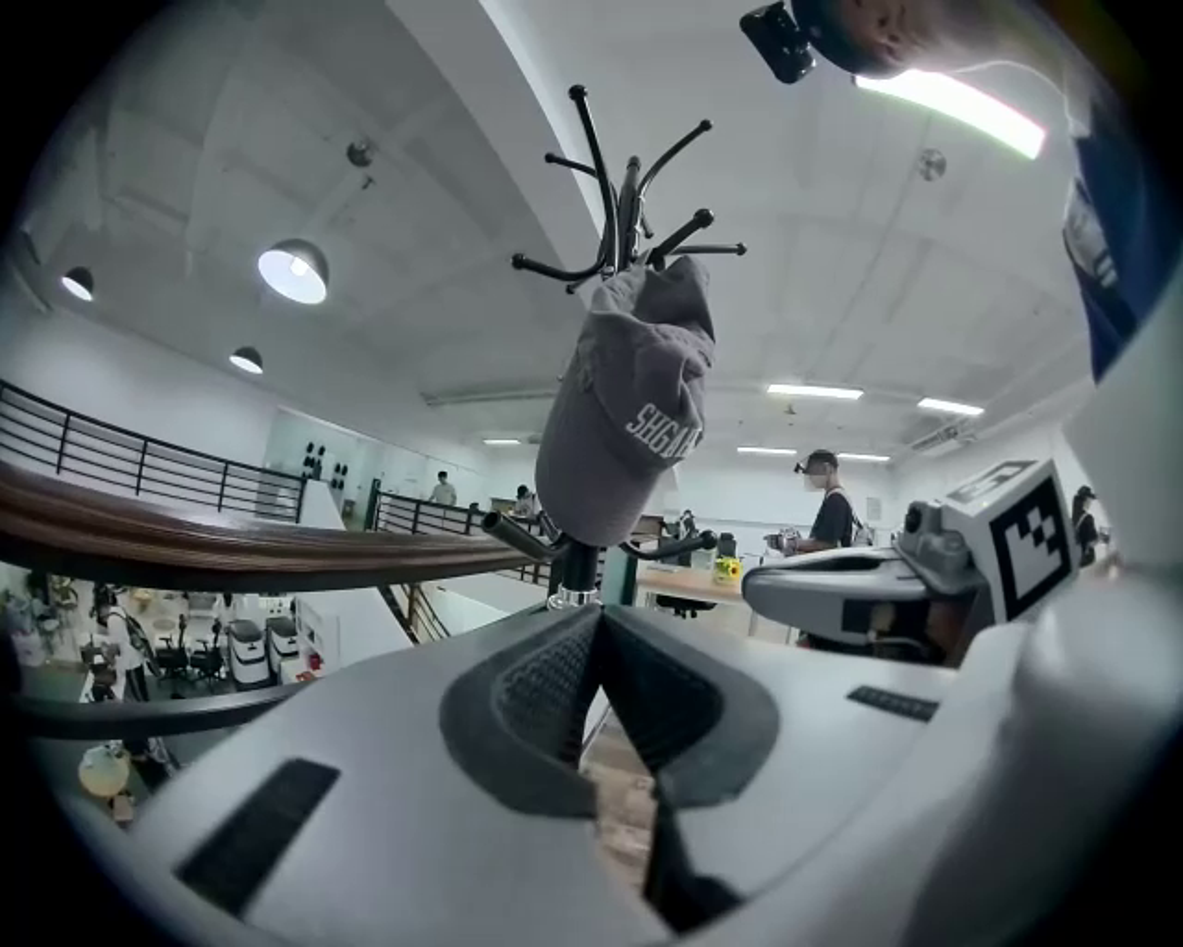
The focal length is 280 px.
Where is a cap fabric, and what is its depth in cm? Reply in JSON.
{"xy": [625, 415], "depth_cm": 19.1}
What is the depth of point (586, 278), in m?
0.325
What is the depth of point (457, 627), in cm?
364.5
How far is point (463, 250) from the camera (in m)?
2.308
